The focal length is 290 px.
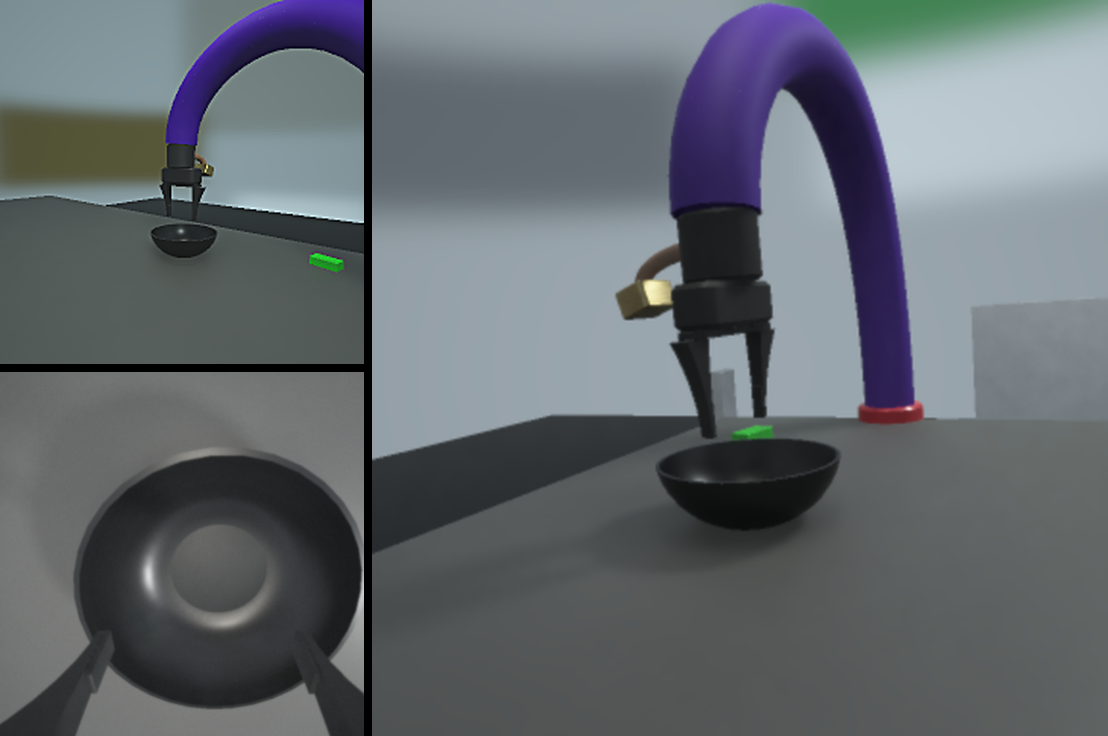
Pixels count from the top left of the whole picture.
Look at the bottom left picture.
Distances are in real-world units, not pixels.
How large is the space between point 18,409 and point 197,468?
0.399 ft

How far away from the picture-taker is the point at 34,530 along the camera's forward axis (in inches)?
6.90

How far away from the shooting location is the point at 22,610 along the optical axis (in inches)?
7.85

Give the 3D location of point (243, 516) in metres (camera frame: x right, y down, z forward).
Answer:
(0.034, -0.021, 0.160)

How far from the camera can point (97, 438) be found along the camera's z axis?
153mm

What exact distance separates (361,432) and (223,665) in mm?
167

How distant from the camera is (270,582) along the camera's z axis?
0.174 meters

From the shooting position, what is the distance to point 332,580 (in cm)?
14.7

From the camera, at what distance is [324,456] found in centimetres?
14.9

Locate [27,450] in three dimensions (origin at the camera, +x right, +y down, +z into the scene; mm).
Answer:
(-96, -62, 157)

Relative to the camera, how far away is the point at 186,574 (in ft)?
0.576

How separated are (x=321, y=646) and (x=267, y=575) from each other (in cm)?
5.4

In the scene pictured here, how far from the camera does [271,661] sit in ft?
0.555

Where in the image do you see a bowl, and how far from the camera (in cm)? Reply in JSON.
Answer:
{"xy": [219, 575], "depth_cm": 17.5}
